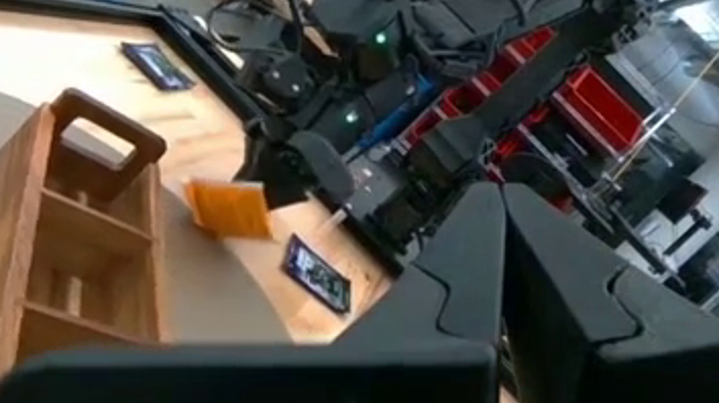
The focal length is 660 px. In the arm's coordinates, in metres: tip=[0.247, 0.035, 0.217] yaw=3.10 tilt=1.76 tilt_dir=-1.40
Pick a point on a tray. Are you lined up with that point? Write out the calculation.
Tray: at (60, 243)
Going straight down, the gripper lands: below the picture
Offset right in the picture ≈ -0.093 m
Offset up in the picture ≈ 0.221 m
Picture right, in the arm's axes = (cos(yaw), sin(yaw)) = (cos(3.10), sin(3.10)) = (-0.999, 0.042)
Picture up, in the arm's axes = (-sin(yaw), cos(yaw)) = (-0.042, -0.999)
Move = offset right × picture right + offset up × picture up = -0.093 × (-0.999, 0.042) + 0.221 × (-0.042, -0.999) = (0.084, -0.225) m
New position = tip + move = (0.247, 0.035) + (0.084, -0.225) = (0.331, -0.190) m
Distance to move = √(0.084² + (-0.225)²) = 0.240 m
Lined up (within 0.02 m)? 0.240 ≥ 0.02, so no
